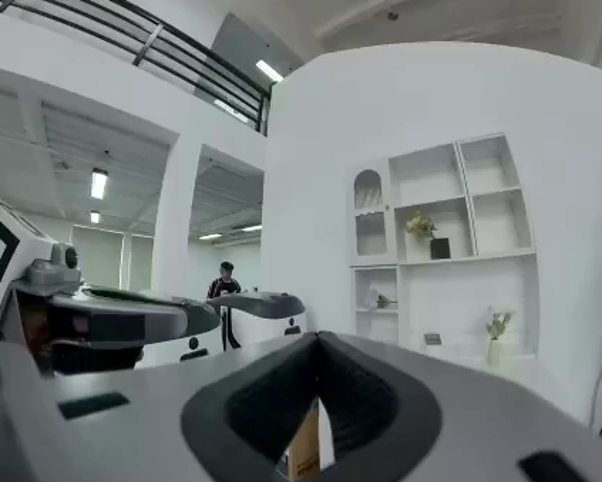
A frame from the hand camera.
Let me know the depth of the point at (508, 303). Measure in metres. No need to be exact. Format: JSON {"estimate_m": 0.87}
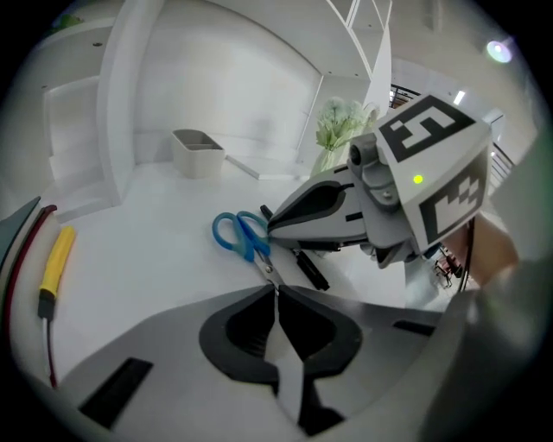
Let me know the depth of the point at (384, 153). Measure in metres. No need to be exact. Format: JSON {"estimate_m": 0.06}
